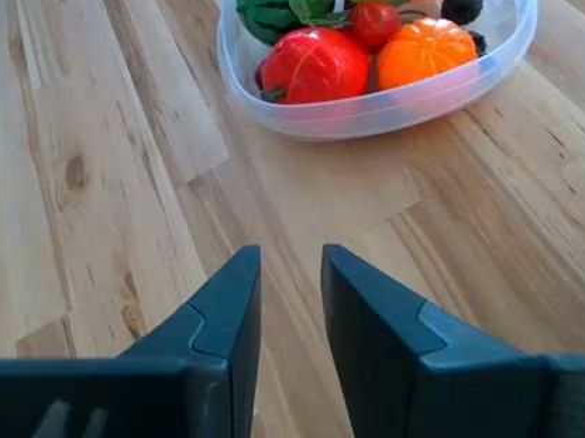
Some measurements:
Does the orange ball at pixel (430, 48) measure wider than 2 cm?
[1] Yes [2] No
[1]
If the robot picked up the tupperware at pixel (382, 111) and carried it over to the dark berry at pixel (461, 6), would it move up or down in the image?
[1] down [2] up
[2]
